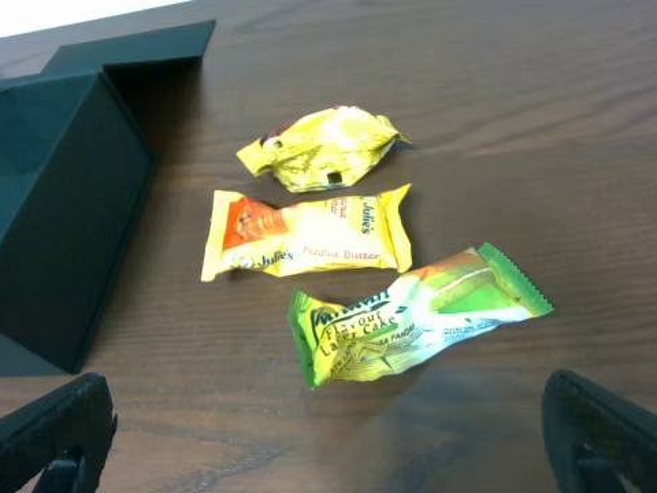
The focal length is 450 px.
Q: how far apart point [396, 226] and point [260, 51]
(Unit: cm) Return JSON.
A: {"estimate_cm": 26.9}
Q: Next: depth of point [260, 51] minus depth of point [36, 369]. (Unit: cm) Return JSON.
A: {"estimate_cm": 19.1}
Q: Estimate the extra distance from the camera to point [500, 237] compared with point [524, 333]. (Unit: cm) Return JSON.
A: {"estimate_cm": 3.7}
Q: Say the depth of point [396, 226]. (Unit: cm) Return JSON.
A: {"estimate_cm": 25.5}
